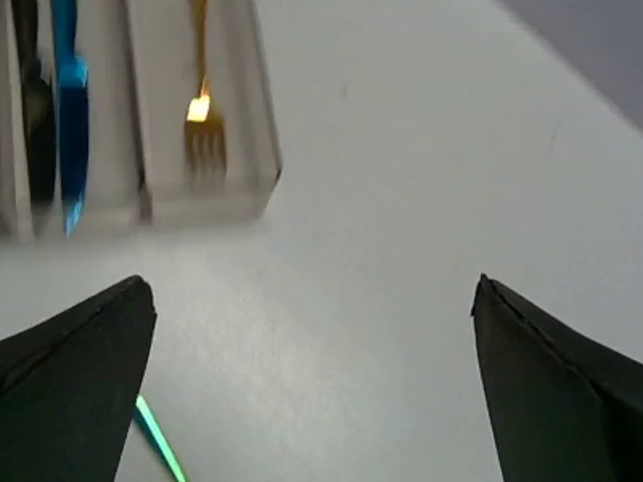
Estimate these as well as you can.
**Question:** Estimate the camera's range to the tray at column 211, row 208. (in metres)
**Answer:** 0.43 m

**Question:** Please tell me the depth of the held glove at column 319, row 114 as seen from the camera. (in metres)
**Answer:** No held glove in view, so I can't say.

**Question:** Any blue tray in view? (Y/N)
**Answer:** N

